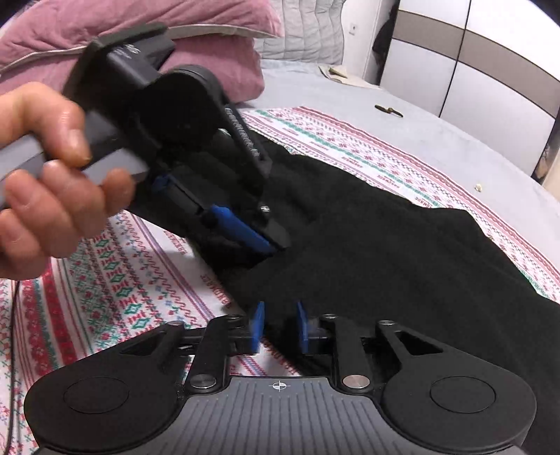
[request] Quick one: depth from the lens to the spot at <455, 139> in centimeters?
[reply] approximately 74.1 cm
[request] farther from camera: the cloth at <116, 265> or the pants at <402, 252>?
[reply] the pants
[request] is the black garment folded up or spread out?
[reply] spread out, a bit wrinkled
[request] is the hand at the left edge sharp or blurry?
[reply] blurry, out of focus
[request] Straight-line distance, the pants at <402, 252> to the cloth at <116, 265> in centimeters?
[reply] approximately 25.5 cm
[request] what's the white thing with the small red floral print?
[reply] It's a patterned sheet spread out under the other items.
